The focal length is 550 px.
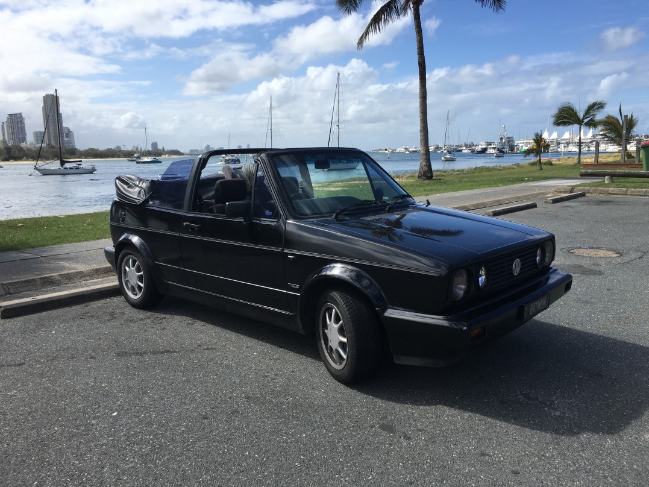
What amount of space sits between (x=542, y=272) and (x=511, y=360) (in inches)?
29.1

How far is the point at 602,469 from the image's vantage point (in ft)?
9.09

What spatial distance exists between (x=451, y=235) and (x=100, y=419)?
2.64 meters

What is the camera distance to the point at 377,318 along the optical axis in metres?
3.66

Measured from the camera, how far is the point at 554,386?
146 inches

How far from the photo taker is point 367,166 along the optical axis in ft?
17.1

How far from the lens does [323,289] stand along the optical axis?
156 inches

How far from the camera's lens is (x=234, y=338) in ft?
16.1

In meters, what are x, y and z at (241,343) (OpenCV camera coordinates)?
(-0.72, 0.87, 4.77)

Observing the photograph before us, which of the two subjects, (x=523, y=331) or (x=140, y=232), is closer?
(x=523, y=331)

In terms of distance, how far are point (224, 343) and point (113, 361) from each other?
0.91m

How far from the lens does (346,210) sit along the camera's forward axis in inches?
175

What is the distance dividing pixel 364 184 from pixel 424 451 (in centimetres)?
264

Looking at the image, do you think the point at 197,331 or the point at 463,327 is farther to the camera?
the point at 197,331

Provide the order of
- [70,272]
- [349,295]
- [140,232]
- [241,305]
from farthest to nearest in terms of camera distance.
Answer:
[70,272] > [140,232] > [241,305] > [349,295]

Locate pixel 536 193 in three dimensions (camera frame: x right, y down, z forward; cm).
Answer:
(579, -136, 1494)

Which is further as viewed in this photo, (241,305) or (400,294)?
(241,305)

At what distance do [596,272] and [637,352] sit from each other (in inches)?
104

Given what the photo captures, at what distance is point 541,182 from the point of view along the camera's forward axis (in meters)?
19.6

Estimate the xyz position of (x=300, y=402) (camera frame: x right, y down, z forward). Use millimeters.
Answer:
(-155, 1053, 3617)

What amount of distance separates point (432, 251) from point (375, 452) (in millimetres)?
1299

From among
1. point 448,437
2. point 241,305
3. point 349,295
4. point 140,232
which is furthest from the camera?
point 140,232

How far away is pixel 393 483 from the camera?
271 cm
